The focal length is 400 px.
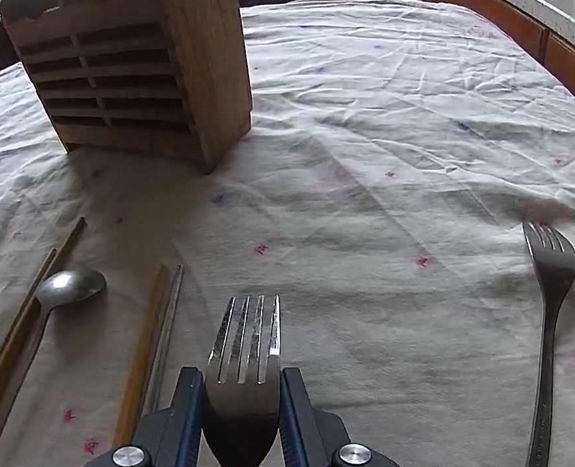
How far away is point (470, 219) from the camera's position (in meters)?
0.194

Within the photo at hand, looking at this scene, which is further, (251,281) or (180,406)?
(251,281)

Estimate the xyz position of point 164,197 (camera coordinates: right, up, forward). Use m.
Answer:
(-0.071, 0.022, 0.226)

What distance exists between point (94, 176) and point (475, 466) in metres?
0.268

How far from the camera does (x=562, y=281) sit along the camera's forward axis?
0.495 ft

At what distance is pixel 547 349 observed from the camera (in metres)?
0.139

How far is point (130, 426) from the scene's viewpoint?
0.132 metres

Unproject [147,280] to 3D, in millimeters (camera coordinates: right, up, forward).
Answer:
(-66, -22, 183)

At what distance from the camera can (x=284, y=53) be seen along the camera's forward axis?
364 mm

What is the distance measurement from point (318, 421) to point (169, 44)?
18.0 centimetres

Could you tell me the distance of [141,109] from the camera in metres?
0.222

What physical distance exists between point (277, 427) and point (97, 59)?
0.217 metres

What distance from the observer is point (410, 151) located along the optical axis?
0.774ft

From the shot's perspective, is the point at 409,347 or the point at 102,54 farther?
the point at 102,54

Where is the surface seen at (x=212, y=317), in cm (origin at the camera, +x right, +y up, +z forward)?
(-3.1, -3.6, 16.6)

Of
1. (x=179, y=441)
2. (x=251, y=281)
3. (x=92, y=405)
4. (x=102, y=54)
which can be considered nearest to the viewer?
(x=179, y=441)

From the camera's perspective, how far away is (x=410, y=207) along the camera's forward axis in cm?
20.3

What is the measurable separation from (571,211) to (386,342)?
145 millimetres

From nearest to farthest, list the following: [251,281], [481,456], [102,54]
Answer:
[481,456] → [251,281] → [102,54]

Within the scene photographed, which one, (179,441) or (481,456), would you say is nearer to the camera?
(179,441)

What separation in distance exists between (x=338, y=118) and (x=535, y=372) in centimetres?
19.8

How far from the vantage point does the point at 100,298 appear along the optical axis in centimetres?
17.7

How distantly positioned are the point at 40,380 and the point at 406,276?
0.170m
